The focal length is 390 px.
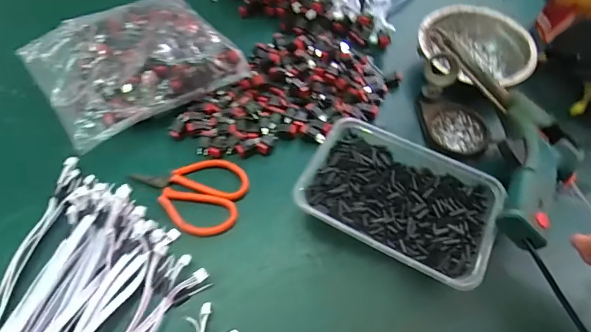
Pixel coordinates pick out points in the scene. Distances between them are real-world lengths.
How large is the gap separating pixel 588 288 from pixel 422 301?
0.449 ft

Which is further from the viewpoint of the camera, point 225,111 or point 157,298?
point 225,111

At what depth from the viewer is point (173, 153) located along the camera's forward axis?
0.413 metres

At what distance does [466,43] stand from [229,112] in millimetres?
298

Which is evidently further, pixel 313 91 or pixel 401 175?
pixel 313 91

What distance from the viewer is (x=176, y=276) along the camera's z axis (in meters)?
0.325

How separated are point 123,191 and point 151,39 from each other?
167 mm

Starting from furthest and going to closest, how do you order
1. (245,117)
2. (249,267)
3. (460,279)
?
(245,117), (249,267), (460,279)

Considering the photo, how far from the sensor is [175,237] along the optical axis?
0.352 meters

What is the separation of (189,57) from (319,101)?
0.475 ft

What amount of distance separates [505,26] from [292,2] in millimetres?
254

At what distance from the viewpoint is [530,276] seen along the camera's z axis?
310 mm

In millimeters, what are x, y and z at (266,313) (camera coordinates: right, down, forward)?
(-24, 123, 327)

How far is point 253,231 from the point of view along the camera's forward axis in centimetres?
35.8

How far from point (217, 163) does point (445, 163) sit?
217 millimetres

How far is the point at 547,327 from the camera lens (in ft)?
0.997

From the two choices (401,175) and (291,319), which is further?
(401,175)

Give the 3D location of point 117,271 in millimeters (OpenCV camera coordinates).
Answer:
(-147, 87, 322)

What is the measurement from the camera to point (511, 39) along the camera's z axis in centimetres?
45.1

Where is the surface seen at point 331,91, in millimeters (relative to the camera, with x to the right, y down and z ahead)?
(40, -83, 436)

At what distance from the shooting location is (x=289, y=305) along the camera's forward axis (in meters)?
0.330

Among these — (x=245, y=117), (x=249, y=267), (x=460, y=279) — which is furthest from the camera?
(x=245, y=117)

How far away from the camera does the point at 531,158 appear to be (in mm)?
346
